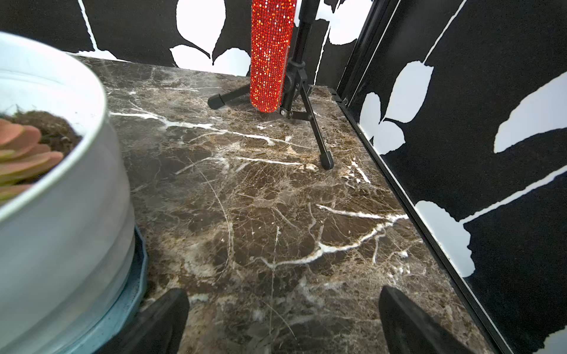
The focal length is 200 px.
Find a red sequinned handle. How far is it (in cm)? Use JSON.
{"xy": [272, 12], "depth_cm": 16.4}
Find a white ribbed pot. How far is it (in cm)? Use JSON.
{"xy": [68, 223], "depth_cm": 6.4}
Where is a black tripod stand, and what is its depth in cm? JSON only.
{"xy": [296, 85], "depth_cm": 25.8}
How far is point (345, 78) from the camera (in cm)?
45.0
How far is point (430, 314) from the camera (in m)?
0.176
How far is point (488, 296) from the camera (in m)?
0.239
